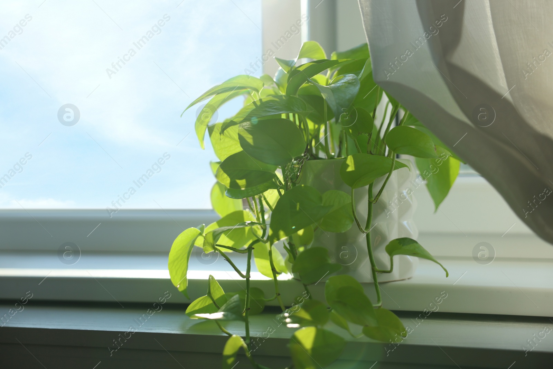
Give your best guess for how wide the white ceramic pot seen at [382, 221] is. Answer in cm. Tell me briefly.
=> 16 cm or so.
Give the true size of the green leaf seen at [231, 87] along its longest axis. Answer in cm. Tell me briefly.
=> around 9 cm
The plant stem seen at [371, 249] — depth, in cm? Tell me briefly.
=> 43 cm or so.
